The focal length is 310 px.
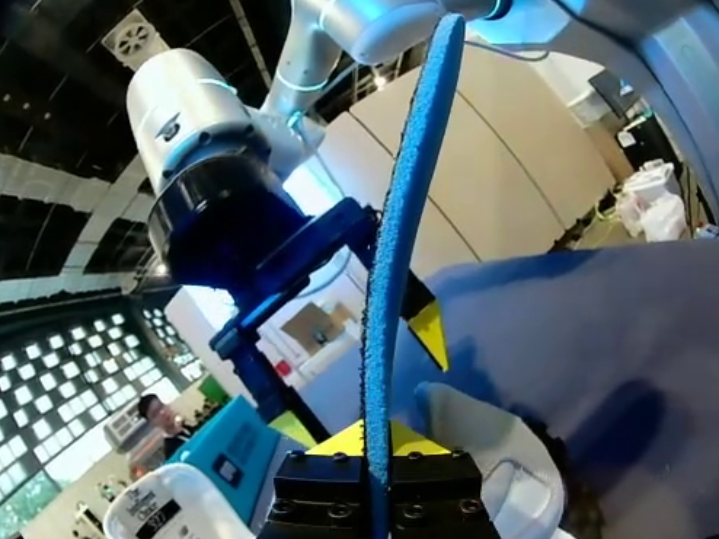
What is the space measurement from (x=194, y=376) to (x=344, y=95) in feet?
20.646

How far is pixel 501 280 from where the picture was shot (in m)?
0.505

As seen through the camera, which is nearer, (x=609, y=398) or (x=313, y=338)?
(x=609, y=398)

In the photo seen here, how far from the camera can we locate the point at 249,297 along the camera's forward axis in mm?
180

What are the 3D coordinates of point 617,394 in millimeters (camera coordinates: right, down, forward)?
(177, 80, 142)

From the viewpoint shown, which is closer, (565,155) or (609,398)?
(609,398)

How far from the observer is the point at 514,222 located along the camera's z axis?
6.950ft

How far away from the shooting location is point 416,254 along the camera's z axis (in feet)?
7.047

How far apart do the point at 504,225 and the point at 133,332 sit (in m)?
6.861

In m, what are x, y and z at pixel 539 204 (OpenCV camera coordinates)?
(1.403, -0.551, 2.107)

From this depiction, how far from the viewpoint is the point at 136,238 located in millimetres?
4777

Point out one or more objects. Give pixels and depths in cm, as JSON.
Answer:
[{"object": "insole", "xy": [403, 239], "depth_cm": 7.4}]

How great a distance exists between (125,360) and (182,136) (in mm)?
6745

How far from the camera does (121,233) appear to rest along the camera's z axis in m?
4.268

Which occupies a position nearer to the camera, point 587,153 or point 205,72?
point 205,72

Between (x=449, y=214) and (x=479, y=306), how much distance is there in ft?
5.747

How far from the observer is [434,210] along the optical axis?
6.957 feet

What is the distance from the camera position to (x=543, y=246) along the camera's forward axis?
2.130 metres
